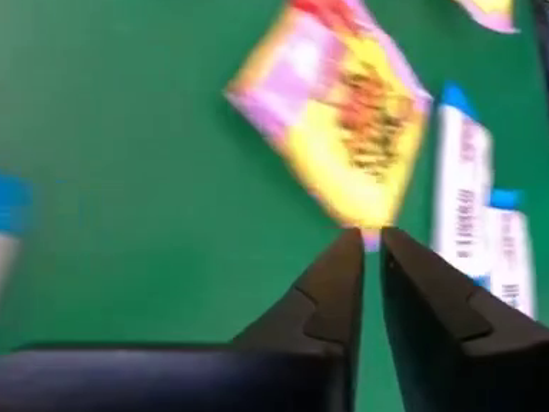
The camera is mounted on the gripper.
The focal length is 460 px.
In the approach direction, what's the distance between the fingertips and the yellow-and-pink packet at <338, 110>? Still 2.1 in.
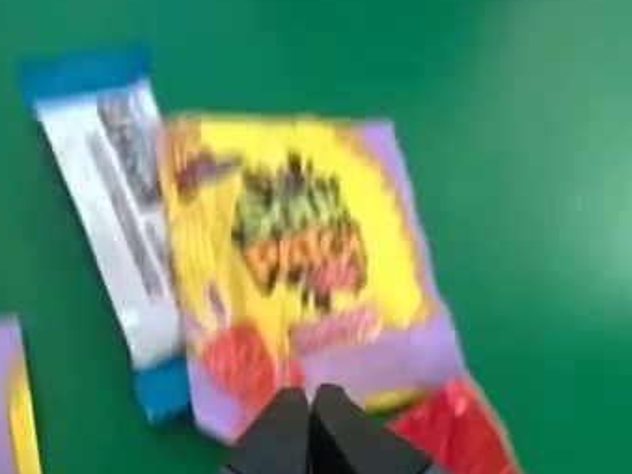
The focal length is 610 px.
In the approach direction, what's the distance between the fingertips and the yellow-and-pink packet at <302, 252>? Still 2.1 in.
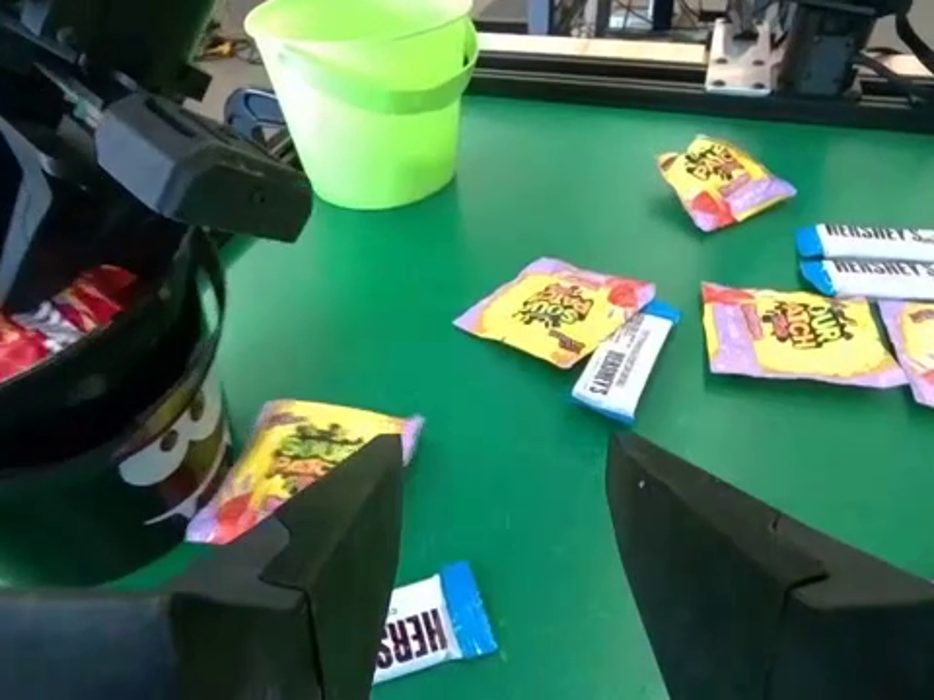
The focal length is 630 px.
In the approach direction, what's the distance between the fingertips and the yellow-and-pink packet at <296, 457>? Still 5.6 in.
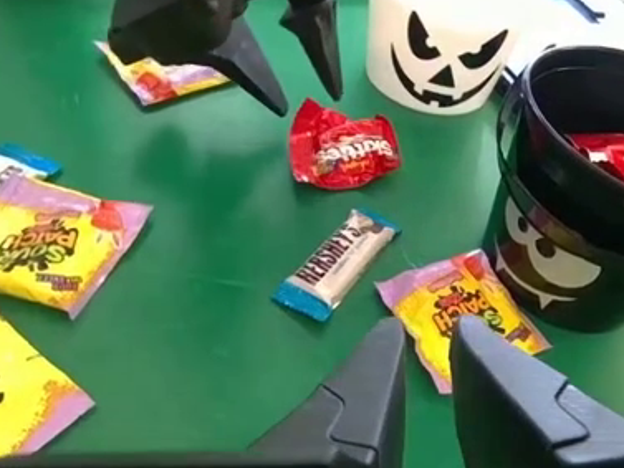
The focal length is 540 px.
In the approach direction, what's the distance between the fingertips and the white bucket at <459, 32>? Still 12.5 in.
